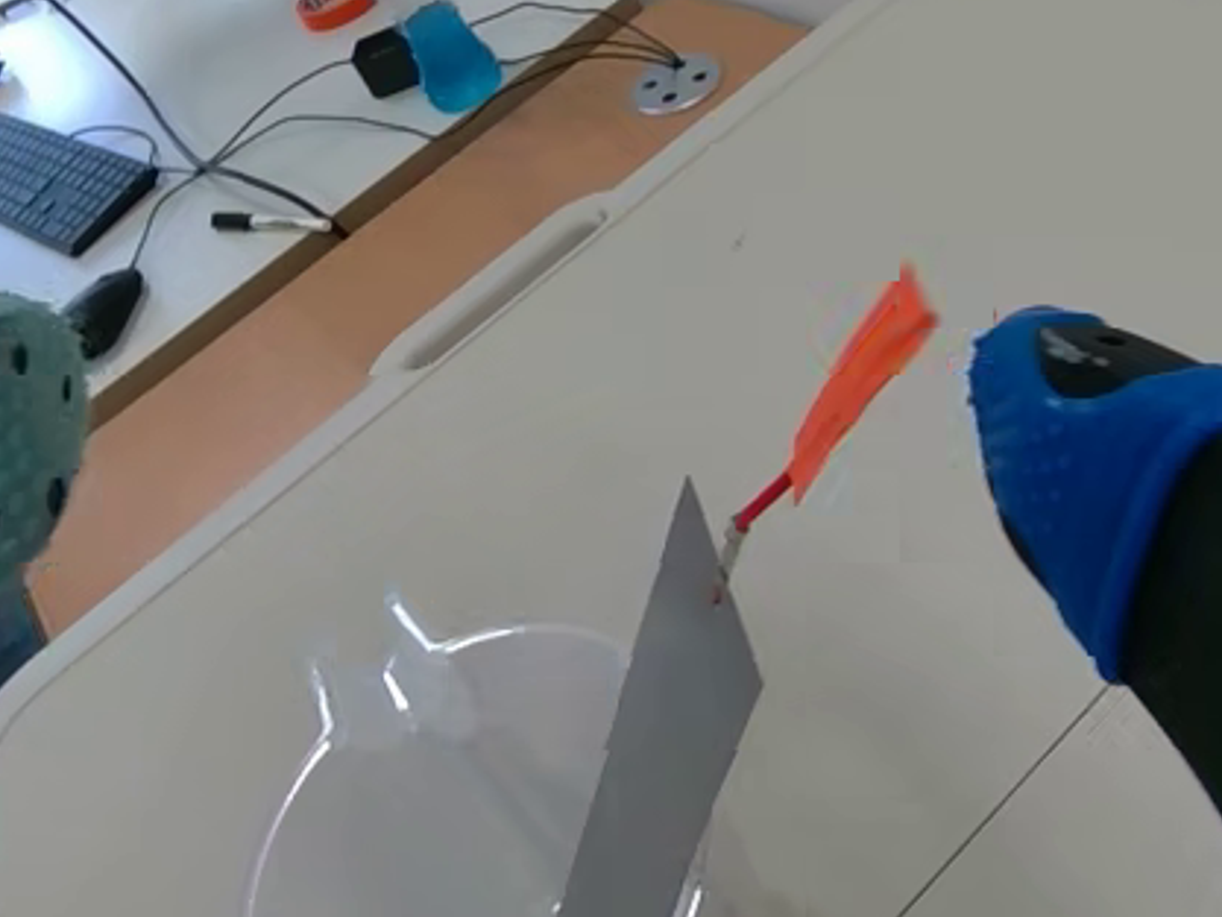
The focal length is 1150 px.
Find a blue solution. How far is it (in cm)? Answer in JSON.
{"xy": [458, 71], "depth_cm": 99.9}
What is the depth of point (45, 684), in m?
0.395
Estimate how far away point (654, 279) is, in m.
0.434
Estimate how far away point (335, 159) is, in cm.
102.0
